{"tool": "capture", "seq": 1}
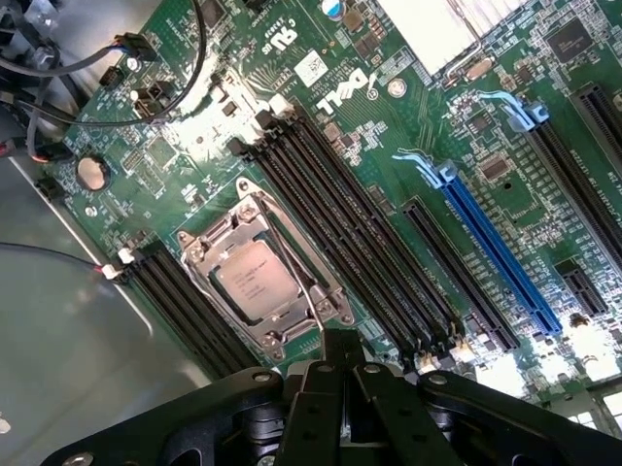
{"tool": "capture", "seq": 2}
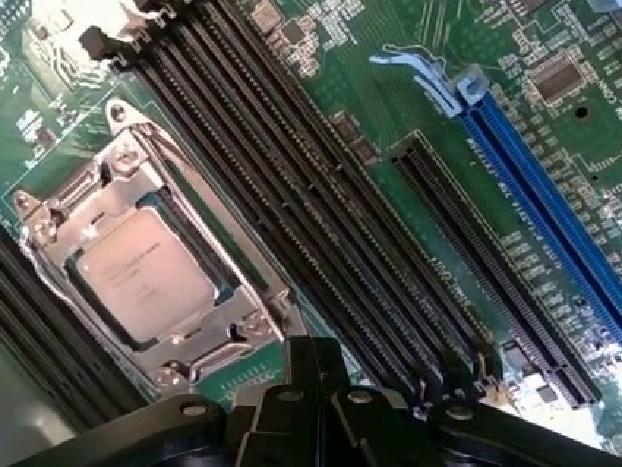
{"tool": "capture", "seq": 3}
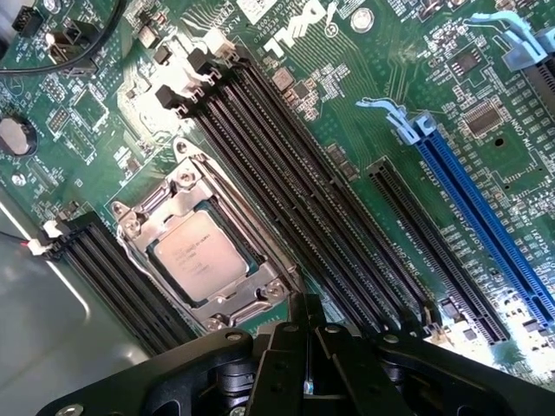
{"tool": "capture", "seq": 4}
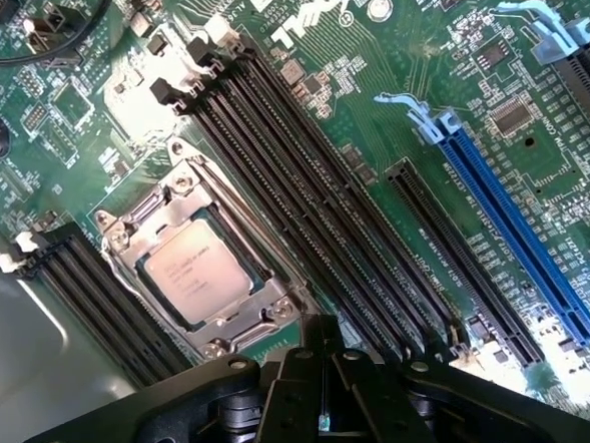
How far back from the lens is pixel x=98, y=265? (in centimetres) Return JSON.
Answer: {"result_cm": 19.4}
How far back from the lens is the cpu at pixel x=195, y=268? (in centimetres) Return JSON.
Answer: {"result_cm": 17.4}
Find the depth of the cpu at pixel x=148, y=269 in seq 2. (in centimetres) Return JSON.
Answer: {"result_cm": 19.0}
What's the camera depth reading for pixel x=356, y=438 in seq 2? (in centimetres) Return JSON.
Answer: {"result_cm": 9.7}
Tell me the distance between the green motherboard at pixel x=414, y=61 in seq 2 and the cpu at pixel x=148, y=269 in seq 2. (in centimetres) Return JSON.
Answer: {"result_cm": 10.9}
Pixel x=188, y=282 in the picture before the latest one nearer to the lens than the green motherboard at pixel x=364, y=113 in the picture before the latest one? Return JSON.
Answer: {"result": false}
